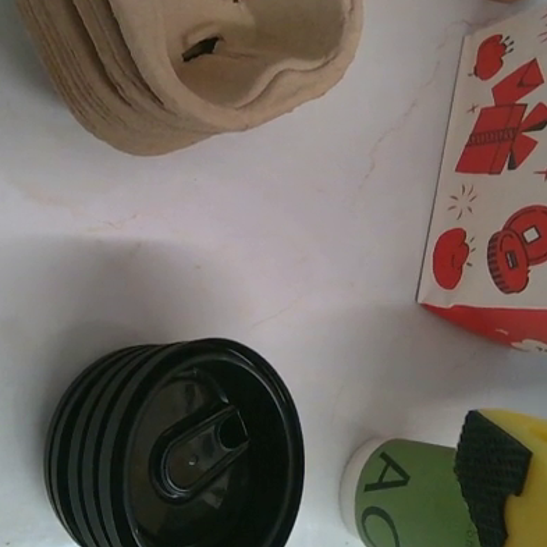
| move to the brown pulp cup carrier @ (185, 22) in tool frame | left: 6 mm, then up: 54 mm, then forward: 160 mm |
